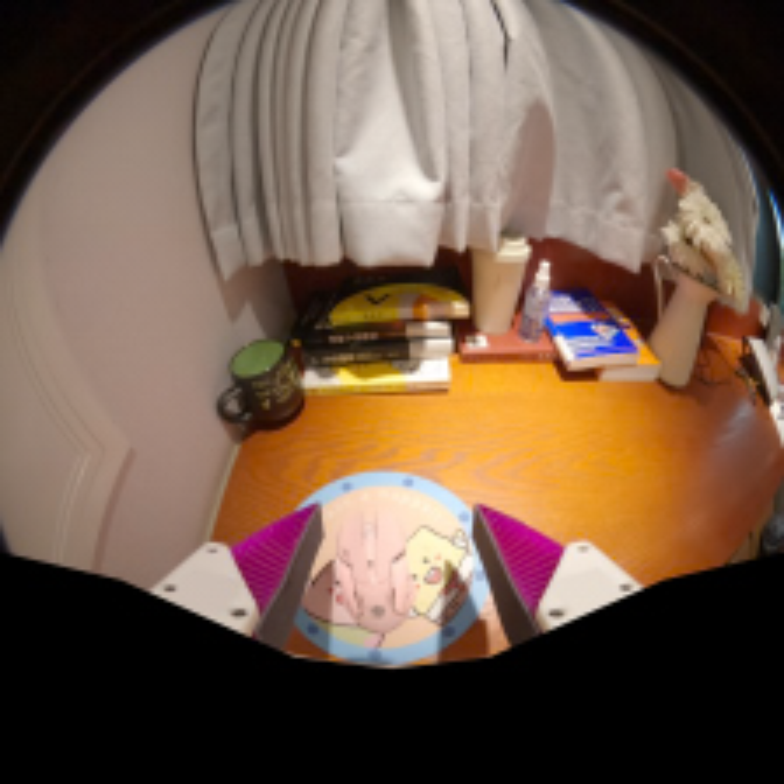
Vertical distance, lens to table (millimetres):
309
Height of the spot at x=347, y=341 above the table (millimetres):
59
